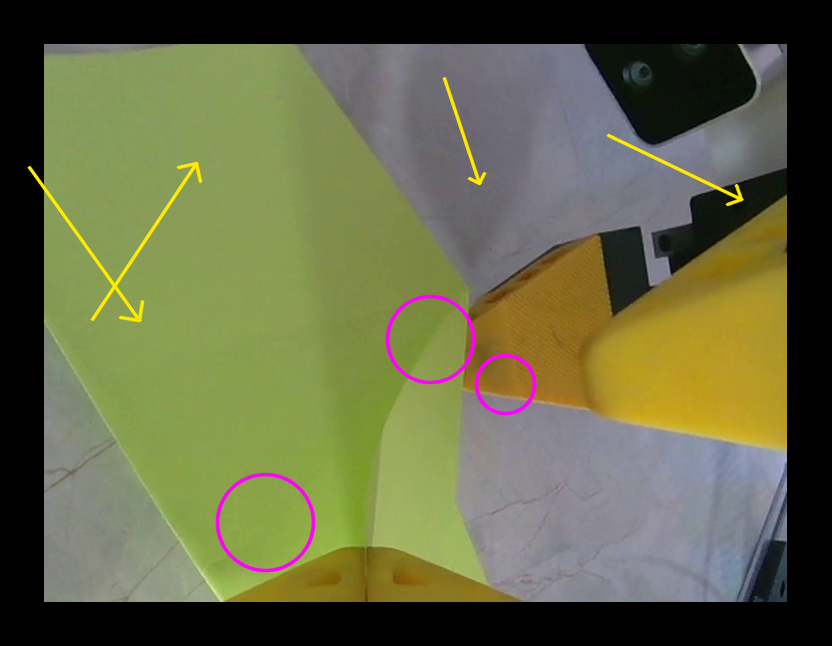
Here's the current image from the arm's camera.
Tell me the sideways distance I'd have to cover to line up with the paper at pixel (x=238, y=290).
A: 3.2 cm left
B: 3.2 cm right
A
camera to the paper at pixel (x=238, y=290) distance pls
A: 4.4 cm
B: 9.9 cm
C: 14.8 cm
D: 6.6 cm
C
